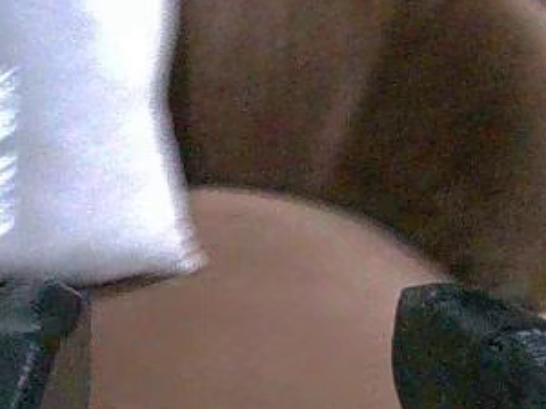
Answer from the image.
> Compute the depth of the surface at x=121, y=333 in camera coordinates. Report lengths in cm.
roughly 62.1 centimetres
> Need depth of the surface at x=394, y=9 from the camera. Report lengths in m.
roughly 0.894 metres
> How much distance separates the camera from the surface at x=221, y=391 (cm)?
roughly 58.7 centimetres
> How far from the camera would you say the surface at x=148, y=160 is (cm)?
roughly 67.5 centimetres
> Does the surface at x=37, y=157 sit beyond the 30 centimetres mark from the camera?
yes
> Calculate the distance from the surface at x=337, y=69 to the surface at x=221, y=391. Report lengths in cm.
roughly 45.4 centimetres
